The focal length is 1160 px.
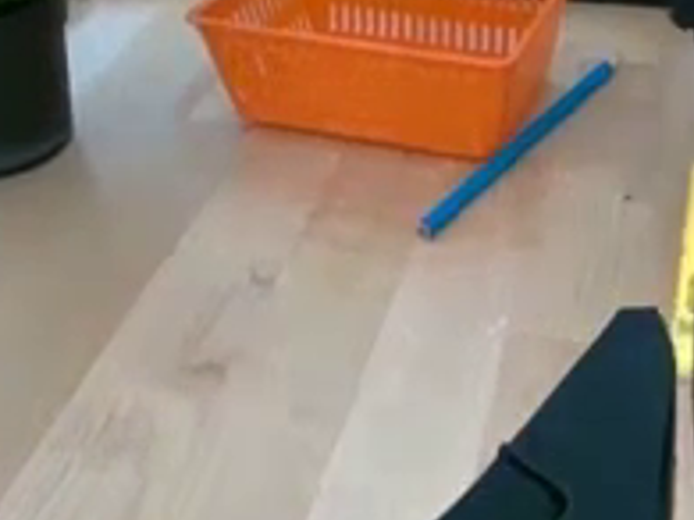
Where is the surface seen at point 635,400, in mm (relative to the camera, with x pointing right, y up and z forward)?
(21, -10, 82)

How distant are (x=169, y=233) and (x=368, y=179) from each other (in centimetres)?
8.6

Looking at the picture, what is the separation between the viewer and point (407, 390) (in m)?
0.404

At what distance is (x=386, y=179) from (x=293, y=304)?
0.090 m

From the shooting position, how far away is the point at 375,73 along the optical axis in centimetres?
50.4

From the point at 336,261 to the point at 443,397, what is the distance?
0.294 feet

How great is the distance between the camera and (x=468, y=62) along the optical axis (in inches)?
18.97

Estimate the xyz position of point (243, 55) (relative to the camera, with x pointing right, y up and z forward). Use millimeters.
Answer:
(-44, 91, 524)

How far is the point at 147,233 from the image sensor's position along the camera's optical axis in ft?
1.624

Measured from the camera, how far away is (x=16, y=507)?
384 millimetres

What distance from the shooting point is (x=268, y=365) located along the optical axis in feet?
1.386

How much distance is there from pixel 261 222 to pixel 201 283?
1.64 inches

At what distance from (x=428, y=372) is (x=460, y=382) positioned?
12 millimetres

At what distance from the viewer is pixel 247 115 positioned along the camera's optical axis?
1.804 feet

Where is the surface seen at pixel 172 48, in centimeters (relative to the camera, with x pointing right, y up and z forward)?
(-8.8, 11.2, 62.6)

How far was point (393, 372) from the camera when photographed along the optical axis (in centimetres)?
41.1

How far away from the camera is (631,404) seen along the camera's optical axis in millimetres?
81

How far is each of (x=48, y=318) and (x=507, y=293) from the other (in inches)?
6.65
